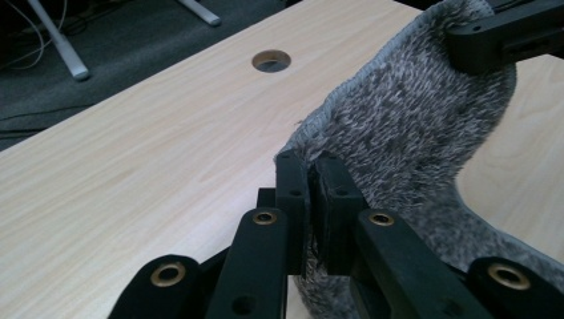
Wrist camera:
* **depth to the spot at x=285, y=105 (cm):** 31.6
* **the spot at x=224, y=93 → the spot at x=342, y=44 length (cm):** 17.7
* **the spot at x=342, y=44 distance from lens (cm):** 38.8
